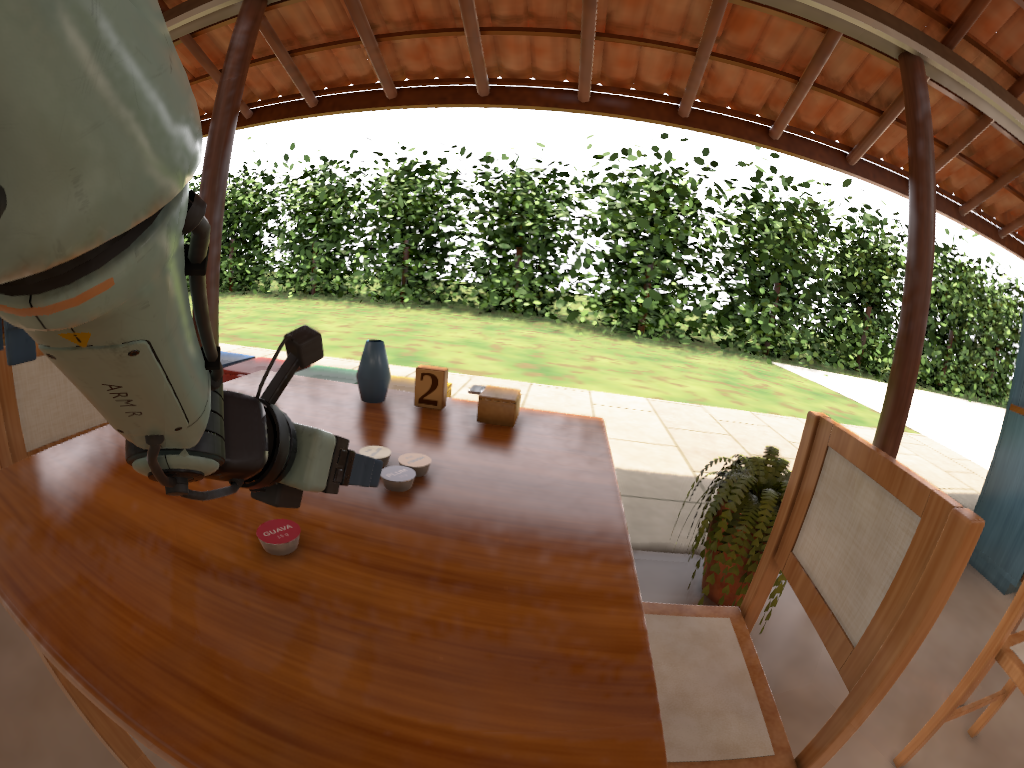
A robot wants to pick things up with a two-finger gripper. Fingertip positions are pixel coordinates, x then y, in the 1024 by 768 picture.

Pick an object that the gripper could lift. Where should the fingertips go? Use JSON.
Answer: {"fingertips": [[248, 545], [311, 539]]}

